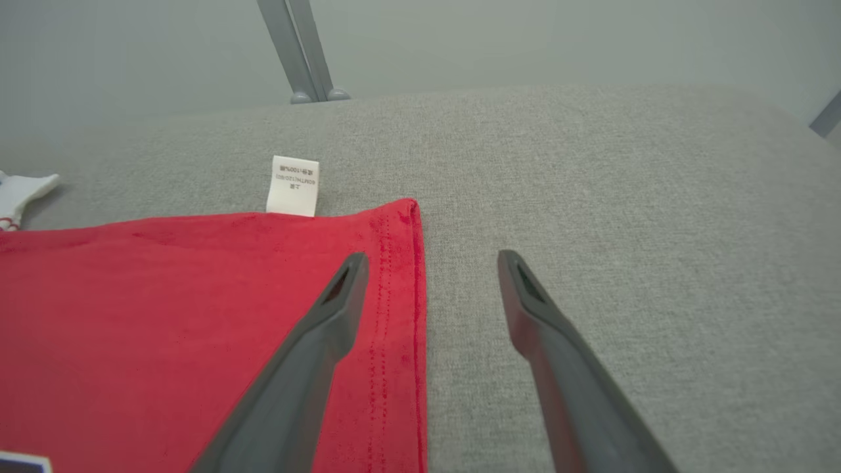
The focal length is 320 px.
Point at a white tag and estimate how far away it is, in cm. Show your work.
Position in the image: (294, 186)
Edge pixels: (290, 213), (297, 158)
Apparent size = sqrt((297 - 290)**2 + (213 - 158)**2) = 55 px
Real size ~ 3.2 cm
Distance from the camera = focal length * real size / apparent size = 320 * 3.2 / 55 = 18.6 cm
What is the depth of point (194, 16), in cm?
48.1
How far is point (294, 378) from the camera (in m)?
0.07
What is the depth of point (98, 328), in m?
0.15
